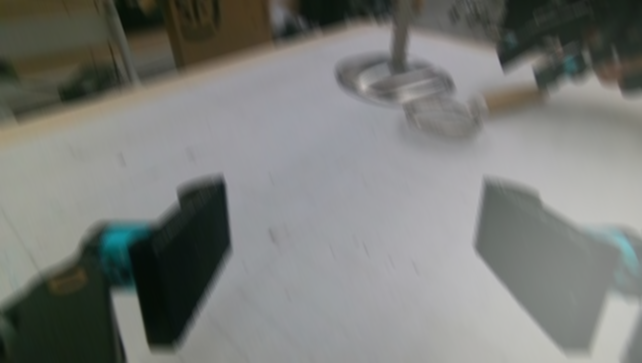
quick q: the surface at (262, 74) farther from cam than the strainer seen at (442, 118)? yes
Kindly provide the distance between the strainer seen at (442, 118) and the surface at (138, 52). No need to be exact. 254 centimetres
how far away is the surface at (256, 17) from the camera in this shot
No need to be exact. 175 centimetres
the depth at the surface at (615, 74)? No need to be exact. 33 centimetres
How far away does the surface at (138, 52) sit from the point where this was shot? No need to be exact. 228 centimetres
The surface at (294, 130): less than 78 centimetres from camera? yes
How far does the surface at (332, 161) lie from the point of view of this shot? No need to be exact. 27 centimetres
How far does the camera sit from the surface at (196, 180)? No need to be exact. 25 centimetres
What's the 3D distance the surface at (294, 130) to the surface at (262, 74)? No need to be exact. 14 centimetres
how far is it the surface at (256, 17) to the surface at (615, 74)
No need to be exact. 174 centimetres
